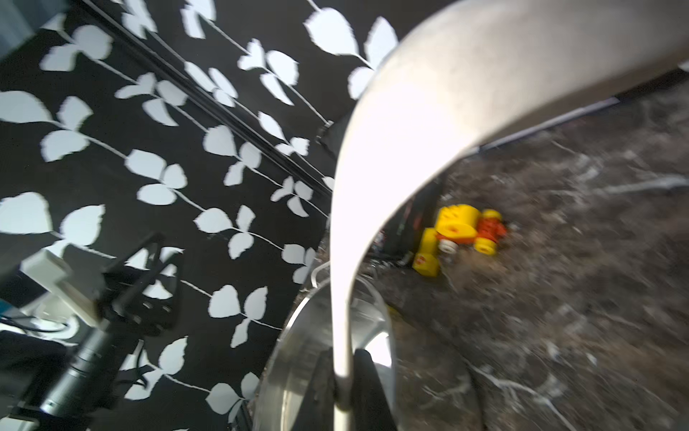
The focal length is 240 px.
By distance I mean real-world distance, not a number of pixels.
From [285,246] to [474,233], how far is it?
0.67 meters

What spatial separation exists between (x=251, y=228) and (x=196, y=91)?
1.424 feet

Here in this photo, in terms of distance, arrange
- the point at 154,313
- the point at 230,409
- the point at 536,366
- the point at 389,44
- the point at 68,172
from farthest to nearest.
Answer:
the point at 230,409 → the point at 68,172 → the point at 389,44 → the point at 154,313 → the point at 536,366

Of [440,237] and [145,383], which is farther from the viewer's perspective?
[145,383]

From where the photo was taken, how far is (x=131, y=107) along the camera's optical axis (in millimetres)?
678

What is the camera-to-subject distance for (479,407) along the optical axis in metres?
0.29

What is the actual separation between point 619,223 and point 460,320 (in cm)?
21.3

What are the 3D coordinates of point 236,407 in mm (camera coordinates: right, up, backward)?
(-330, -546, -759)

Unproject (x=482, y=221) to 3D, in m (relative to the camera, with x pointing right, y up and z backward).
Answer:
(0.217, -0.001, -0.371)

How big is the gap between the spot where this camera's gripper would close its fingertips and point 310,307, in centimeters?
31.8

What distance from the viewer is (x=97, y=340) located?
0.28m

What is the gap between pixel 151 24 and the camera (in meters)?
0.62

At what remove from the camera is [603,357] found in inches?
9.22

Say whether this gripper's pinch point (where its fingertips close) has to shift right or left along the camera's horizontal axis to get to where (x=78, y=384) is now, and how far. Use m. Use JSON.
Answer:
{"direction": "left", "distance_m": 0.305}

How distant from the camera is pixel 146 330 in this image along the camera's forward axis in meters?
0.30

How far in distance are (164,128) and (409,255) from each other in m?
0.77

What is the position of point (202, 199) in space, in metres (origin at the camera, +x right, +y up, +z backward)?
(-0.435, 0.064, -0.755)

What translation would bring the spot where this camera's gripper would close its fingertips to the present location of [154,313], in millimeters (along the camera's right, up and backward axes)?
(-226, -52, -195)

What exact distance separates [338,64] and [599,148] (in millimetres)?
453

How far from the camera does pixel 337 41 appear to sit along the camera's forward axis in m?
0.47

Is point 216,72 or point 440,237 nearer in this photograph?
point 440,237

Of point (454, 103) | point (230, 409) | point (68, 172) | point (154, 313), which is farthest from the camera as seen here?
point (230, 409)

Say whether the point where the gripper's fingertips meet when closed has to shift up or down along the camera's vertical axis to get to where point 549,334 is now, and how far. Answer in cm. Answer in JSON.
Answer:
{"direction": "down", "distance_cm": 6.9}

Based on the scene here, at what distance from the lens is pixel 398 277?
1.640 feet

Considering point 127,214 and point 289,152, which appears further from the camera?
point 289,152

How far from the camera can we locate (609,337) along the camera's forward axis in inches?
9.36

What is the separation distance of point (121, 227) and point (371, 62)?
733mm
